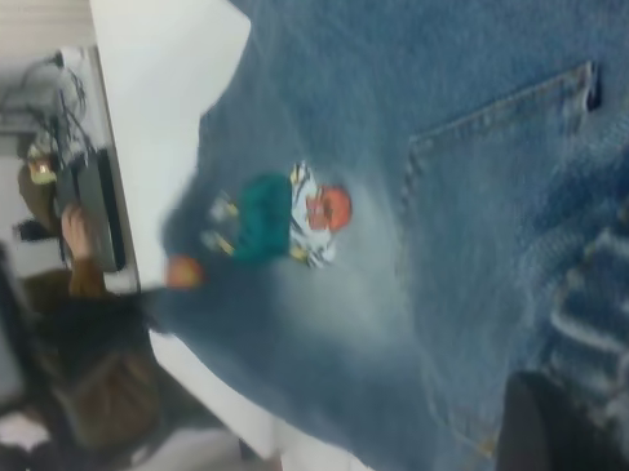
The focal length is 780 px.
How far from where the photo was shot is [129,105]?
33.34 inches

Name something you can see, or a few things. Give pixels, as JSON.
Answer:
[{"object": "seated person", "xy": [80, 287]}]

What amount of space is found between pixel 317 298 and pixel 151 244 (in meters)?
0.490

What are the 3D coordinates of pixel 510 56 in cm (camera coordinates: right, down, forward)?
(6.5, -6.0, 26.5)

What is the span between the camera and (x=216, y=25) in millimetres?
528

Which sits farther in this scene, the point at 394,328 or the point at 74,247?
the point at 74,247

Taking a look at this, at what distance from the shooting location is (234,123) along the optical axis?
0.515m

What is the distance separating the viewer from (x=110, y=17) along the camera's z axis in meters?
0.832

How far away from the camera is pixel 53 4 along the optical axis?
1.005m

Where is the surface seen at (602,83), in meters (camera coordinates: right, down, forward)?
(0.084, -0.045, 0.234)

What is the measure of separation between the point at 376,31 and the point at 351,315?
158 millimetres

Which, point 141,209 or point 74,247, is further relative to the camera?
point 74,247

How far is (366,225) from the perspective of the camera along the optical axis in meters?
0.387

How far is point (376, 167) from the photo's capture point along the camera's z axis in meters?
0.363

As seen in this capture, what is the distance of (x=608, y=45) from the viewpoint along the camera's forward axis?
22.8cm

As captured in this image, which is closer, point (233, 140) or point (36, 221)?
point (233, 140)

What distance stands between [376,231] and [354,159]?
3.7cm

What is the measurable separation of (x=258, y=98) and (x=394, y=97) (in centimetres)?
15.4
